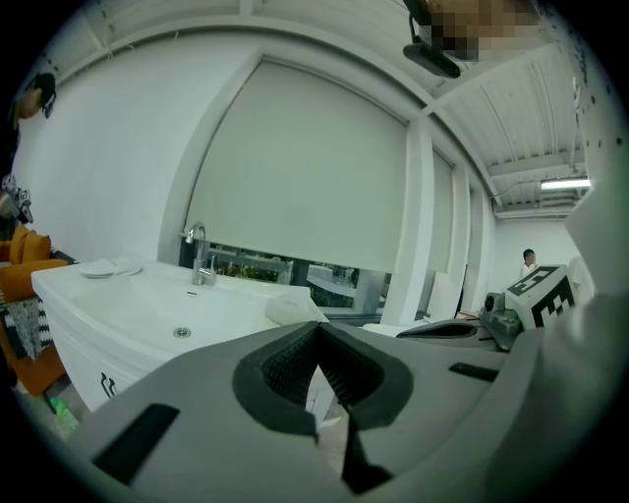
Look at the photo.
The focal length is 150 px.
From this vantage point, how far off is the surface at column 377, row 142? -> approximately 1.049 meters
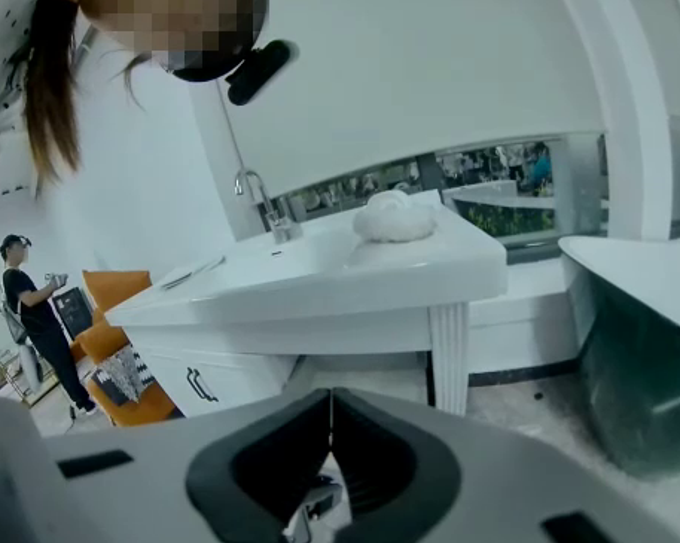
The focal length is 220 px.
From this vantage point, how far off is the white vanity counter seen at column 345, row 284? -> approximately 0.238 meters
